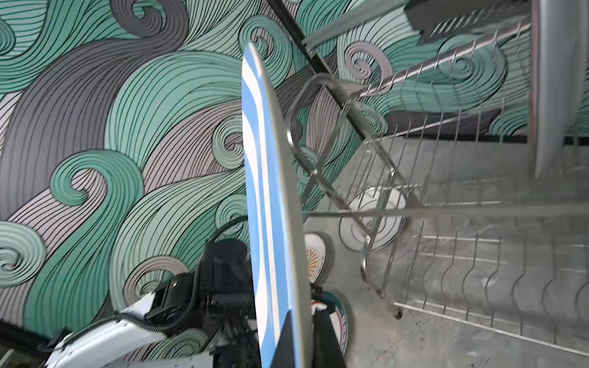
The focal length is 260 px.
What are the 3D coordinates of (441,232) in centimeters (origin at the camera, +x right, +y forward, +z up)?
(31.7, 56.0, -9.8)

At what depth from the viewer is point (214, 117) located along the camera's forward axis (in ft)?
2.577

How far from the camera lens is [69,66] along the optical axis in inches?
24.59

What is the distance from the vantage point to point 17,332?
2.159 ft

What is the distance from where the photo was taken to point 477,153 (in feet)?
2.042

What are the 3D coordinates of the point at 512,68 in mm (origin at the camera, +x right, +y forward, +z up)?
(441, 507, 220)

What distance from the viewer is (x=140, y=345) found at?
0.450 meters

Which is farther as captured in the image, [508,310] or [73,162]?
[73,162]

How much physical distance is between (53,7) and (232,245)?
651 millimetres

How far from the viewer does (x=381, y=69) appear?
0.742 metres

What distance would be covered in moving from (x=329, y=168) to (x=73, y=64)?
772 mm

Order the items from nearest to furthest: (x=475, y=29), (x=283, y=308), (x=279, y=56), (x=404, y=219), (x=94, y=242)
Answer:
(x=283, y=308) < (x=475, y=29) < (x=404, y=219) < (x=94, y=242) < (x=279, y=56)

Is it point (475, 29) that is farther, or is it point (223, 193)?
point (223, 193)

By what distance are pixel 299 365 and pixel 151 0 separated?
850mm

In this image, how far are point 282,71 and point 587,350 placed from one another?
0.865 m

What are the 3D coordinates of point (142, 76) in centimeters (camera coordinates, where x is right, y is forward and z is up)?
(-38.9, 69.0, 26.1)

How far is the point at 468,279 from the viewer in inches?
18.68

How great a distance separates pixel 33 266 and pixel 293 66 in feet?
2.771

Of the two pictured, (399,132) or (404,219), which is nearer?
(404,219)

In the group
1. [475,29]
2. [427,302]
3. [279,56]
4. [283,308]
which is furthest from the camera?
[279,56]

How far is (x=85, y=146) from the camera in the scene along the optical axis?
661 mm

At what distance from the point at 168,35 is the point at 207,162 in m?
0.331

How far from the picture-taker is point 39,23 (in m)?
0.592
